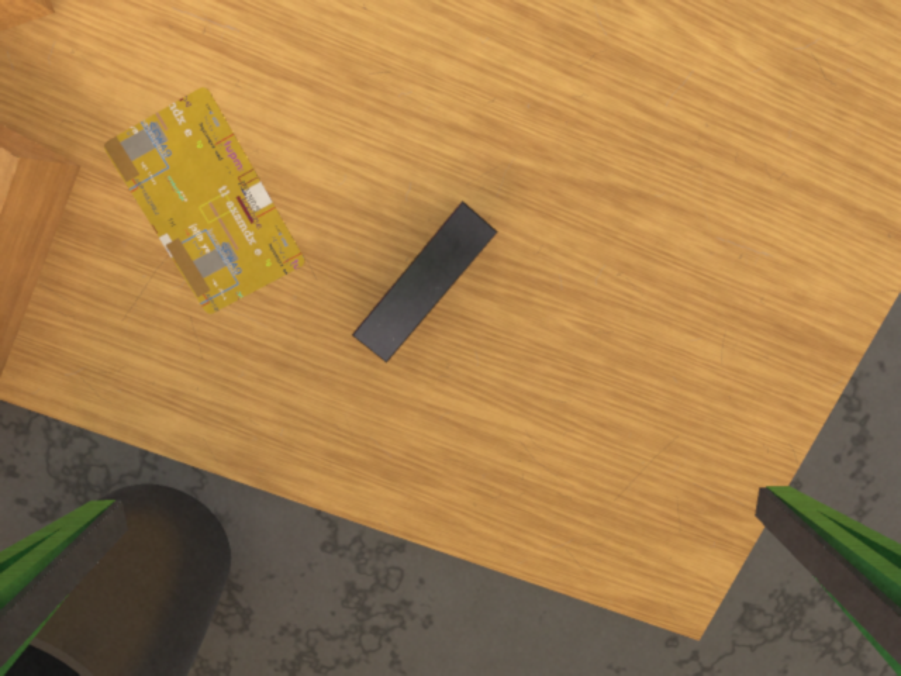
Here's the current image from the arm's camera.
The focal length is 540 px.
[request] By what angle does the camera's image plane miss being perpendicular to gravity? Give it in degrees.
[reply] about 12°
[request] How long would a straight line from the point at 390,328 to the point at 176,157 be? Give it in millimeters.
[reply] about 123 millimetres
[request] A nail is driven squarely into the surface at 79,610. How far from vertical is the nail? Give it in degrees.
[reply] about 88°
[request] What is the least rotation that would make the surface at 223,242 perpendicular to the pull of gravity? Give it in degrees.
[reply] about 0°
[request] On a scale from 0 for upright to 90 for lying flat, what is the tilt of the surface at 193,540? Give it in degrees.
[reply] about 7°
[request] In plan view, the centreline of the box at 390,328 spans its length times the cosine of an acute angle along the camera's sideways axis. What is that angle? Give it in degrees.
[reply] about 50°
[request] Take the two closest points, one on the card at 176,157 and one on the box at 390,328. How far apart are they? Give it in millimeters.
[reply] about 37 millimetres
